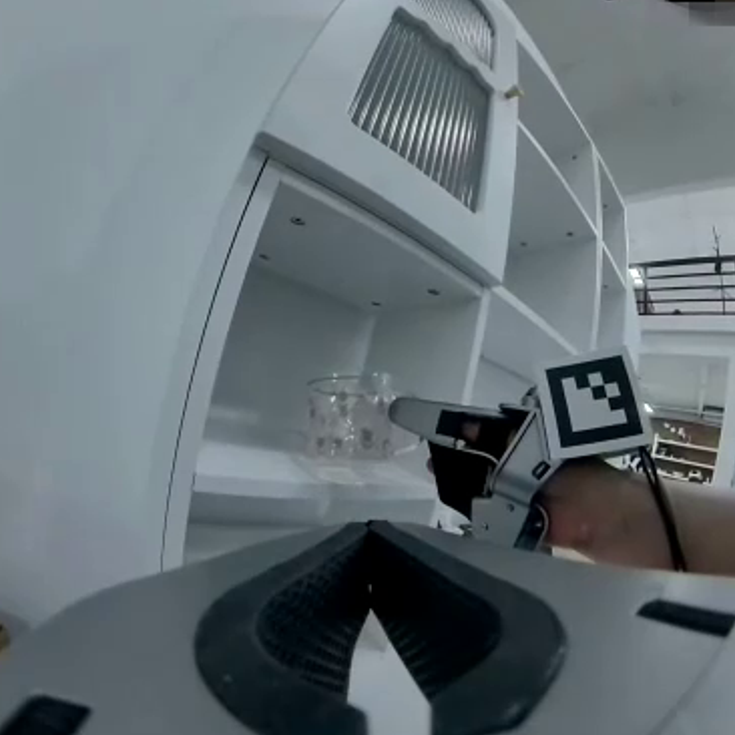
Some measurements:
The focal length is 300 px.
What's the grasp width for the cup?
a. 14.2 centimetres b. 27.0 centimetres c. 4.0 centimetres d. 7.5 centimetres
d
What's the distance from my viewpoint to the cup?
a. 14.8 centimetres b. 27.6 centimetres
b
